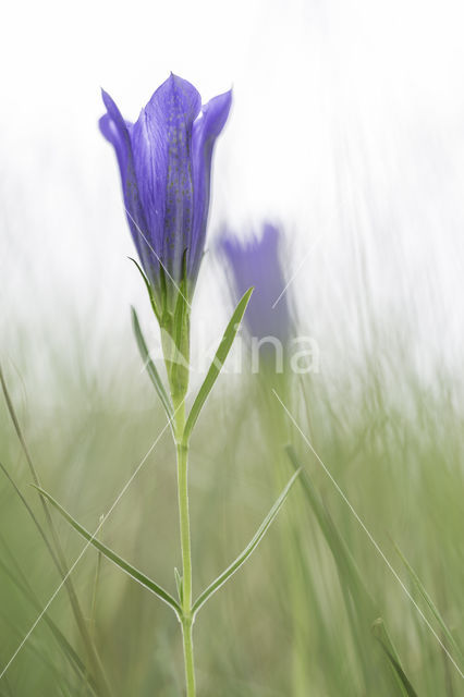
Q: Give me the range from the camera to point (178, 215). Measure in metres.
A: About 0.19 m.
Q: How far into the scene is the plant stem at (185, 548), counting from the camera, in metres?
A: About 0.16 m.
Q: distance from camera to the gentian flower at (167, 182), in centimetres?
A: About 19 cm.
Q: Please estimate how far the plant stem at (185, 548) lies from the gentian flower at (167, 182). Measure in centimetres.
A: About 7 cm.
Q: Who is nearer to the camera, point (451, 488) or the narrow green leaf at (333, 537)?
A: The narrow green leaf at (333, 537).
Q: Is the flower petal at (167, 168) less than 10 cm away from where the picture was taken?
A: No.
